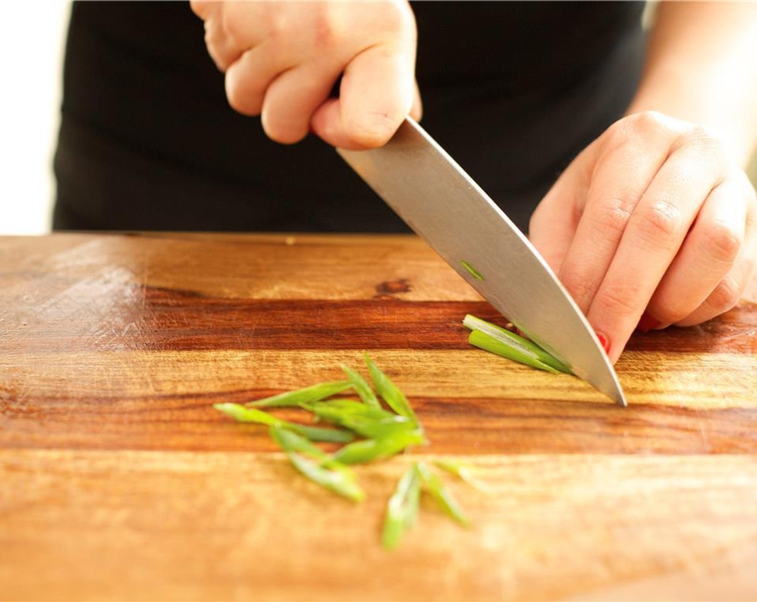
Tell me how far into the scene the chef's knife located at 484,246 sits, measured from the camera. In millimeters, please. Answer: Around 508mm.
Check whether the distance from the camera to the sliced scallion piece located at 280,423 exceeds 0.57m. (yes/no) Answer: No.
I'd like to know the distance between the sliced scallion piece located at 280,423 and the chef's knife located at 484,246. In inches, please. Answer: Around 5.1in.
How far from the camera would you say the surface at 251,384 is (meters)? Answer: Around 0.482m.
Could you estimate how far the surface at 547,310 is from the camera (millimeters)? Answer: Around 488mm.
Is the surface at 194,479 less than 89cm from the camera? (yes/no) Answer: Yes.
